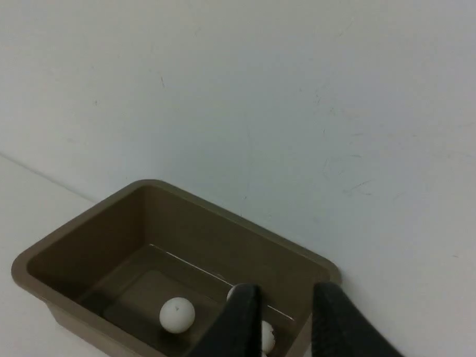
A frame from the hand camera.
How far should the jaws open to grab the ball at 176,313, in centimeters? Answer: 4.2
Let me know the depth of the ball at 176,313. (Unit: centimeters) Answer: 54.6
